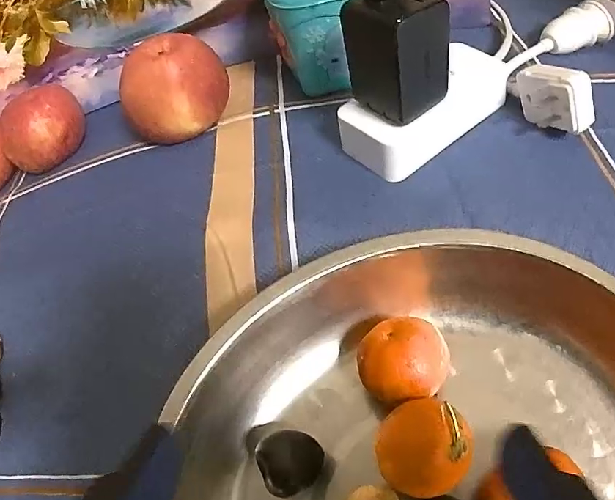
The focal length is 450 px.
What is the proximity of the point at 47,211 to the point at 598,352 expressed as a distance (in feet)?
1.157

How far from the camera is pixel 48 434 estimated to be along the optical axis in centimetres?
19.5

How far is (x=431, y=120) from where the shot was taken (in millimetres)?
236

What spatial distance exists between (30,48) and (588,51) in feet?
1.573

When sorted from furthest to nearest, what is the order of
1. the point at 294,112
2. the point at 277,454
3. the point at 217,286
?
the point at 294,112 → the point at 217,286 → the point at 277,454

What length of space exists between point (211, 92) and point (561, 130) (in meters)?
0.230

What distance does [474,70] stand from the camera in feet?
0.831

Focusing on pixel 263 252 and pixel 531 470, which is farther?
pixel 263 252

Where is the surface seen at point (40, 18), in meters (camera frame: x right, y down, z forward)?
(-0.227, -0.204, 0.298)

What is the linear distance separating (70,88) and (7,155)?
3.34 inches

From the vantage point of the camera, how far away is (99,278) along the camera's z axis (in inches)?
9.58

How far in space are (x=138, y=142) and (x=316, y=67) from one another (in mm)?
140

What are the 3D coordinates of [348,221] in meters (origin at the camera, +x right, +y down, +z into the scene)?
(0.021, -0.015, 0.232)

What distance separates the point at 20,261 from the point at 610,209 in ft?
1.239

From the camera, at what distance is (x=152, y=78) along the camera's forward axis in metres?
0.264

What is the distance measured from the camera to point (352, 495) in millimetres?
145

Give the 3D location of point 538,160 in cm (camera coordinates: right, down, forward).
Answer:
(13.6, -5.7, 24.1)

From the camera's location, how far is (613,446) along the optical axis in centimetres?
14.3

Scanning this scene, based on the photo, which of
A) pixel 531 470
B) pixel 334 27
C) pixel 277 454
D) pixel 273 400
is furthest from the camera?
pixel 334 27

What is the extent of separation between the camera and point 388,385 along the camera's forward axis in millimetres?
159

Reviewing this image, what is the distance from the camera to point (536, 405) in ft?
0.535

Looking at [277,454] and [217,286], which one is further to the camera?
[217,286]
